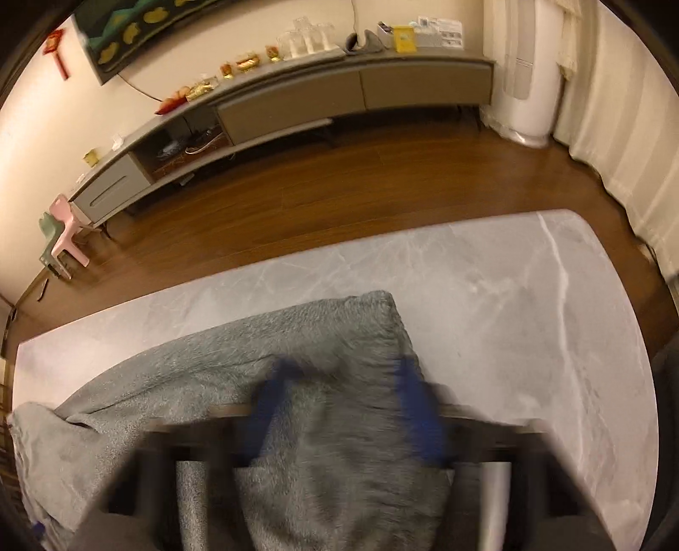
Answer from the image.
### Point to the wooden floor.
x=382, y=178

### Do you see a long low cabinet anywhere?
yes

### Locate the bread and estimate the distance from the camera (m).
I don't see any bread in this image.

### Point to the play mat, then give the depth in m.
This photo doesn't show any play mat.

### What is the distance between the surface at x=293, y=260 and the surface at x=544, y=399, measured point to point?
0.184m

